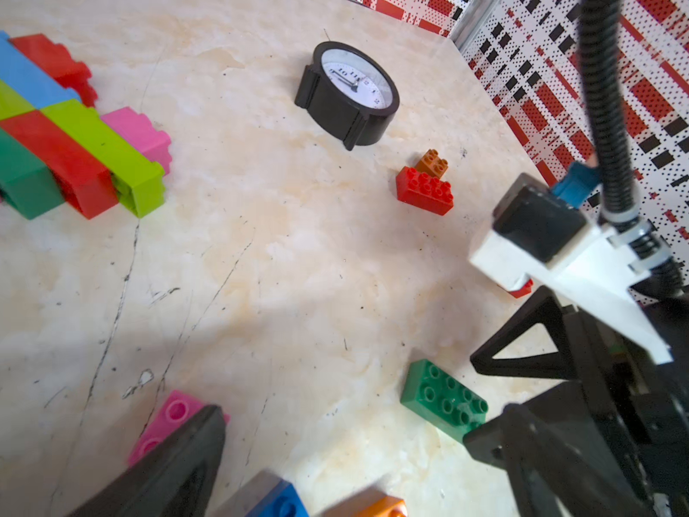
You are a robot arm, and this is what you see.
Between the red block at (424, 193) and the point at (437, 131), the one that comes first in depth is the red block at (424, 193).
The camera is separated from the brown block at (432, 164) by 34.1 cm.
Ranking the point at (671, 209) and the point at (92, 421) by depth, the farther comes out as the point at (671, 209).
Seen from the camera, the point at (404, 344) lies at a depth of 24.0 cm.
From the viewpoint of this photo, the point at (65, 457) is 14.0 cm away.
Relative to the camera, the point at (354, 21) sits at a depth of 45.6 cm.
Seen from the camera, the point at (110, 374) lies at a depth of 15.9 cm.
